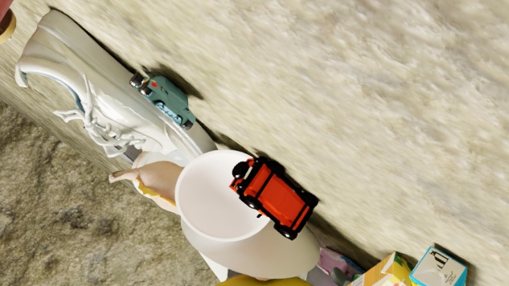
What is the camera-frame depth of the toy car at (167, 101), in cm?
71.3
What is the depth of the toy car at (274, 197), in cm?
76.3
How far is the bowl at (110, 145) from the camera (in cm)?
126.2
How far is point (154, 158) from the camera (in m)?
1.10
